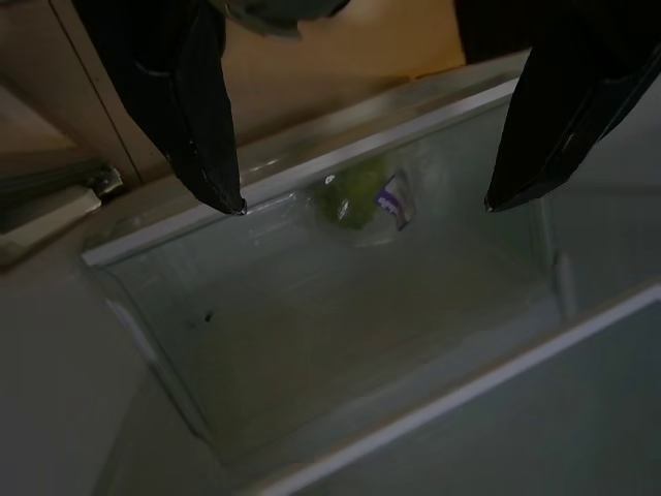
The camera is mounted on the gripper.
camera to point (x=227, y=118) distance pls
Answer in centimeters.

9.5

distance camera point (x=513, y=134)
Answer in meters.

0.097

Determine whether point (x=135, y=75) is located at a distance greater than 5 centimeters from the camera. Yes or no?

yes

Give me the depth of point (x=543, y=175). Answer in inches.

3.4

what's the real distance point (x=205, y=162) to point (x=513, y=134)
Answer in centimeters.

7.0

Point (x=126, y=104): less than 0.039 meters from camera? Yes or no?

no

